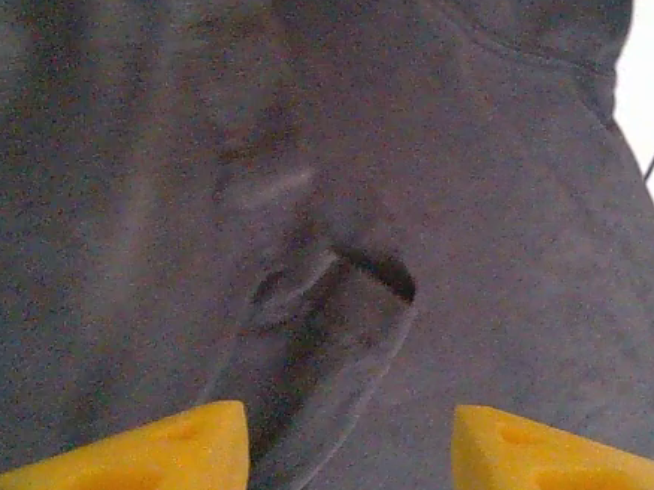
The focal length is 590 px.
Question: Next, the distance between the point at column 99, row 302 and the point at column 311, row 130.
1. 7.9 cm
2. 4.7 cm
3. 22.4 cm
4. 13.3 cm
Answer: 1

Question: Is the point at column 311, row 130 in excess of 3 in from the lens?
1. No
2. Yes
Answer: 2

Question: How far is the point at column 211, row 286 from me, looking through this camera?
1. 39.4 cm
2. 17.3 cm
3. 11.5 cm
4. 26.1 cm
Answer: 2

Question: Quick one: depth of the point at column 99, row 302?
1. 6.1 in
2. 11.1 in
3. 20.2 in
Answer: 1

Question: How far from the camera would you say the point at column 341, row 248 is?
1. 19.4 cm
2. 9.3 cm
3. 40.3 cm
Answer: 1

